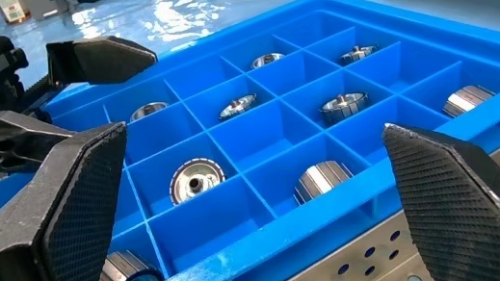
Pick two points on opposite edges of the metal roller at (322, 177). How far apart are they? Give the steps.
Actual size ≈ 2.9 cm
Opposite edges: (295, 191), (345, 166)
Size in the image = sqrt((345 - 295)^2 + (191 - 166)^2) = 56 px
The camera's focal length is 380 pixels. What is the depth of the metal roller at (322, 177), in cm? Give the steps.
Distance = focal length * actual size / size in the image = 380 * 2.9 / 56 = 19.7 cm
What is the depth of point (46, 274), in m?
0.06
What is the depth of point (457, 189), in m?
0.07
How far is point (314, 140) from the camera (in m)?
0.21
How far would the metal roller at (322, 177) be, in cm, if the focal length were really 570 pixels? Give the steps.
Distance = focal length * actual size / size in the image = 570 * 2.9 / 56 = 29.5 cm
